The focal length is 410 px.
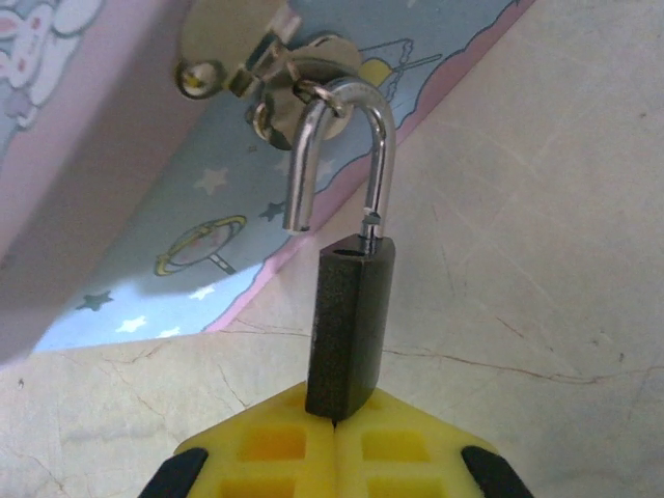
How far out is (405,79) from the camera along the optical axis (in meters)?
0.088

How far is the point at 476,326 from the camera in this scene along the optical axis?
0.316 ft

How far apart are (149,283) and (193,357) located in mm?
59

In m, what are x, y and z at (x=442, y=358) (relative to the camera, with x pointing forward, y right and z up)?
(0.100, 0.028, -0.026)

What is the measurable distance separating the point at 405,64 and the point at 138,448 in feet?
0.511

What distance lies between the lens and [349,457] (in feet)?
0.203

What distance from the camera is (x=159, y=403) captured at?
147mm

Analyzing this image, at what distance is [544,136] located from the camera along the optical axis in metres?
0.093

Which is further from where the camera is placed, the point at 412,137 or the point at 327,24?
the point at 412,137

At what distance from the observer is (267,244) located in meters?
0.108

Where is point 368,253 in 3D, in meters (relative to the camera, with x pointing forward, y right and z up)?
(0.073, 0.007, -0.001)

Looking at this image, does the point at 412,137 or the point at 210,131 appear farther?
the point at 412,137

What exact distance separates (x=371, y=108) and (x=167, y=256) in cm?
5.1

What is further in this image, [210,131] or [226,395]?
[226,395]

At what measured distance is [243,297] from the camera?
125 mm

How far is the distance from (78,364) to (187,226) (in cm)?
13.2

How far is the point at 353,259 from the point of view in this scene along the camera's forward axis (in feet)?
0.221
